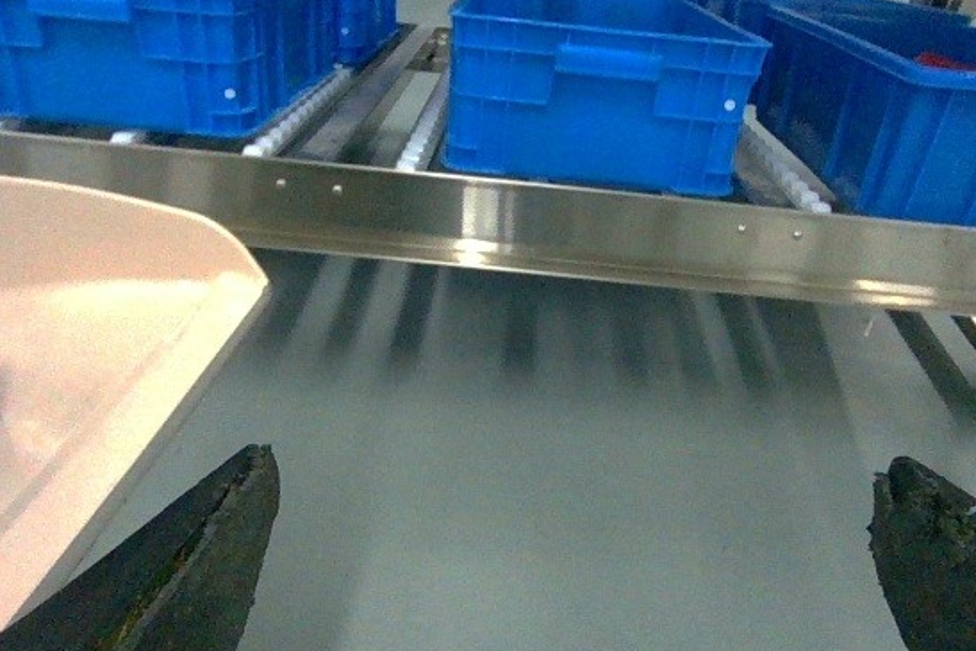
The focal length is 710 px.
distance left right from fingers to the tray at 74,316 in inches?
To be in line with the tray at 74,316, the fingertips should slide 7.3 in to the left.

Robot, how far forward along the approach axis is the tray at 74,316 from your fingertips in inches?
Counting only the direction the gripper points, the tray at 74,316 is ahead of the jaw tips by 6.6 in.

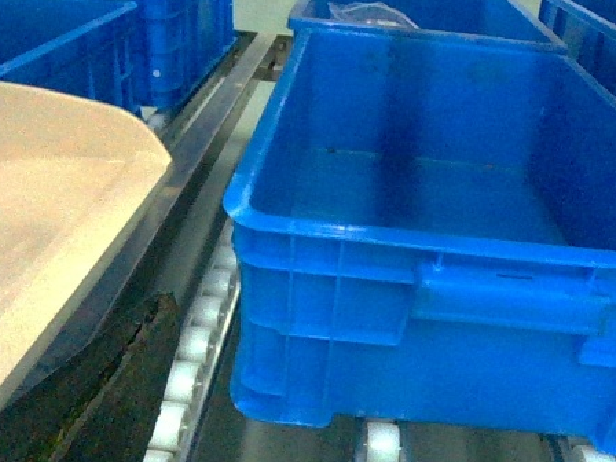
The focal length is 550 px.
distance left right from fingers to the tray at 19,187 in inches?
To be in line with the tray at 19,187, the fingertips should slide 7.3 in to the left.

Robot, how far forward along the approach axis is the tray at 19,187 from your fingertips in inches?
Counting only the direction the gripper points, the tray at 19,187 is ahead of the jaw tips by 6.6 in.

